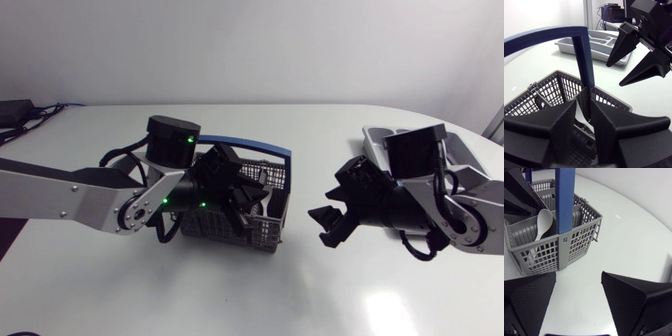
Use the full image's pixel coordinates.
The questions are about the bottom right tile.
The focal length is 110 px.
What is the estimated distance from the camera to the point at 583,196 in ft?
1.451

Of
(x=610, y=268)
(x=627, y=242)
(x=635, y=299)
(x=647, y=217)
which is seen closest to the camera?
(x=635, y=299)

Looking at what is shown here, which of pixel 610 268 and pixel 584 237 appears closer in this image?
pixel 584 237

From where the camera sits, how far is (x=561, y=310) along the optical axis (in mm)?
178

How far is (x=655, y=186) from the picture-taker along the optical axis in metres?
0.411

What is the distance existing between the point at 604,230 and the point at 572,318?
0.264m

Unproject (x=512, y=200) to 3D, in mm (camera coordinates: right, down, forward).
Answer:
(-88, -60, 91)

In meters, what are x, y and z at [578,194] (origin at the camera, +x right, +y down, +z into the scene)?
(-0.041, -0.270, 0.444)

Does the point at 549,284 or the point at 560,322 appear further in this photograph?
the point at 560,322

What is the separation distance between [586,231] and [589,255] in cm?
10.6

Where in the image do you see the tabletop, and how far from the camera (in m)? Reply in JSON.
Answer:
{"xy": [635, 238], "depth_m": 0.346}

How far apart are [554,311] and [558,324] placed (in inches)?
1.05

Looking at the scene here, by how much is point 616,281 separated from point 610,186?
689 millimetres

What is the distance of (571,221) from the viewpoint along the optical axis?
0.123m

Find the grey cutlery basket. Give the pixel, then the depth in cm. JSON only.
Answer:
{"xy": [551, 249], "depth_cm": 15.2}

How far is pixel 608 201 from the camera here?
0.458 m

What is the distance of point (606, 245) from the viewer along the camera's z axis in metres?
0.295

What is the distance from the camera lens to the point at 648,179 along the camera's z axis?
16.24 inches

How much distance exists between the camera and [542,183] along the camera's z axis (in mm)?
233
